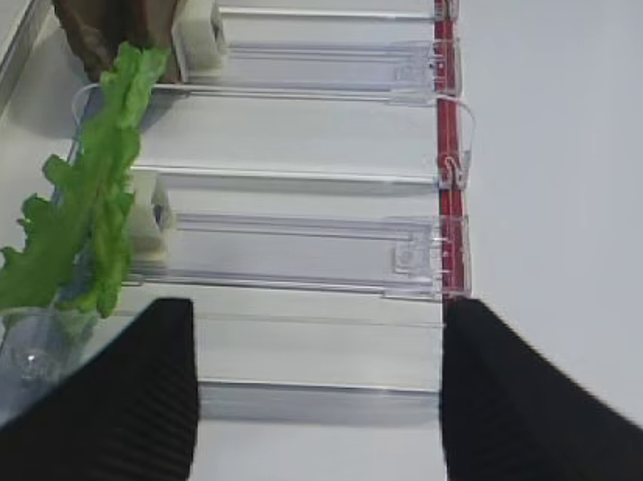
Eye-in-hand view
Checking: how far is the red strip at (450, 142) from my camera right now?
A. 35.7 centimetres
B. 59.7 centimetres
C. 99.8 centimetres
A. 35.7 centimetres
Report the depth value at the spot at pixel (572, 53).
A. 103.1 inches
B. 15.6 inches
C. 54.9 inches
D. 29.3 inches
B. 15.6 inches
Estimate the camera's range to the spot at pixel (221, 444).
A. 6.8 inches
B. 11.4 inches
B. 11.4 inches
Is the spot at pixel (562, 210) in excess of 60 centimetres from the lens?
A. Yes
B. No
B. No
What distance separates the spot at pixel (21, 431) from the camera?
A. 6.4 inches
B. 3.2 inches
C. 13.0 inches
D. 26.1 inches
B. 3.2 inches
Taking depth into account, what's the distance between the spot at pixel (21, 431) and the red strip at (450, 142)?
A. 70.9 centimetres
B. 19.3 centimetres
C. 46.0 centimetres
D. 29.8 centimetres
D. 29.8 centimetres
